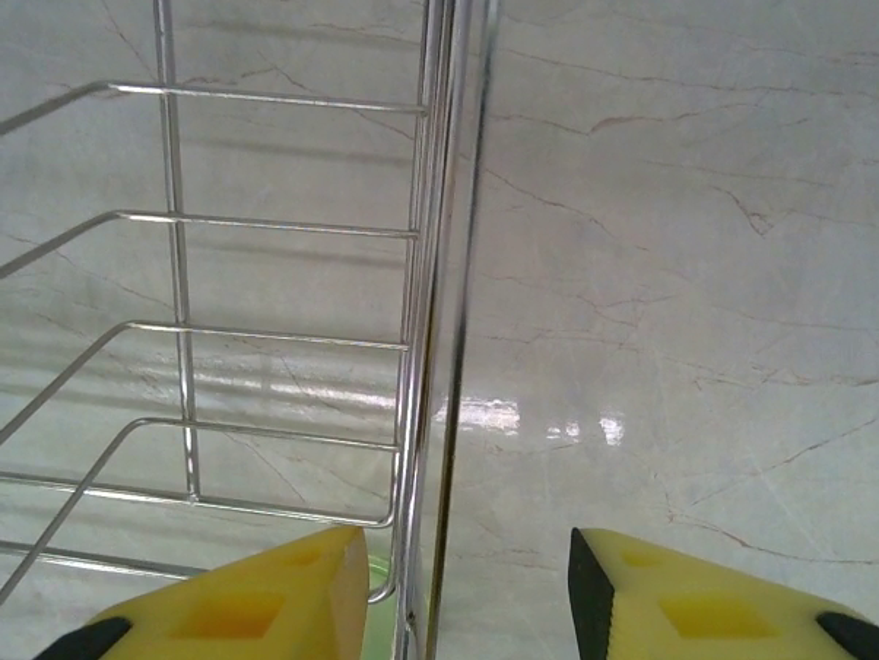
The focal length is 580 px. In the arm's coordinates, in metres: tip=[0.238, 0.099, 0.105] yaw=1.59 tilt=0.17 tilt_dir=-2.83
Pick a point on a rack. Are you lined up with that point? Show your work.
Rack: pixel (453, 72)
Spot straight below the gripper: (482, 364)
Gap right in the image ≈ -0.007 m
Gap up in the image ≈ 0.085 m
Image right, in the arm's axes = (cos(yaw), sin(yaw)) = (cos(1.59), sin(1.59)) = (-0.019, 1.000)
Image up, in the arm's axes = (-sin(yaw), cos(yaw)) = (-1.000, -0.019)
Move = gap right * image right + gap up * image up = -0.007 * (-0.019, 1.000) + 0.085 * (-1.000, -0.019) = (-0.085, -0.009) m
Target = tip + move = (0.238, 0.099) + (-0.085, -0.009) = (0.153, 0.090) m
Distance to move = sqrt((-0.085)^2 + (-0.009)^2) = 0.085 m
Lined up (within 0.02 m)? 0.085 >= 0.02, so no
